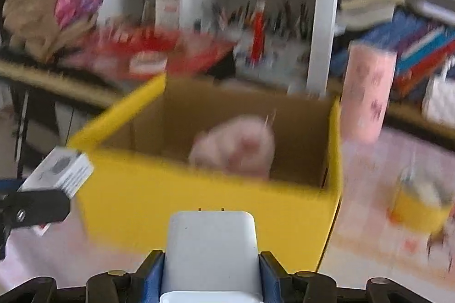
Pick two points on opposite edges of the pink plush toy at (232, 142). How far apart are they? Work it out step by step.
Actual size ≈ 10.1 cm
Edges: (198, 136), (274, 151)
Apparent size = sqrt((274 - 198)^2 + (151 - 136)^2) = 77 px
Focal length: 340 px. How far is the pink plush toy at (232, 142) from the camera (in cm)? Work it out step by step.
Depth = focal length * actual size / apparent size = 340 * 10.1 / 77 = 44.6 cm
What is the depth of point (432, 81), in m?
0.539
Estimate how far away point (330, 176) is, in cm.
30.9
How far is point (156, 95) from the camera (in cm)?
44.6
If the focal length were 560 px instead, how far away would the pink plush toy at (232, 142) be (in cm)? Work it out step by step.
Depth = focal length * actual size / apparent size = 560 * 10.1 / 77 = 73.5 cm
